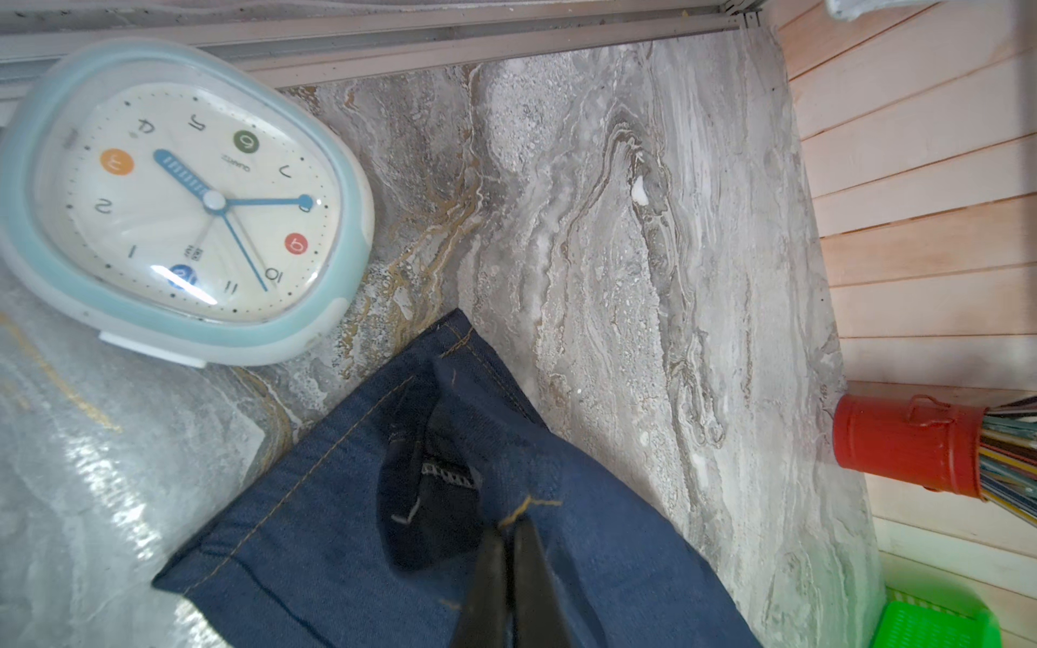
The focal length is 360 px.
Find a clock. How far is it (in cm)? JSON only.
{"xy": [189, 212], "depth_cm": 12.6}
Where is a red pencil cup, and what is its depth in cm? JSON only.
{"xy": [913, 439], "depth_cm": 40.2}
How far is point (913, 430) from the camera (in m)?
0.404
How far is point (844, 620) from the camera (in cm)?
47.9
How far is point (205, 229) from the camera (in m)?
0.129
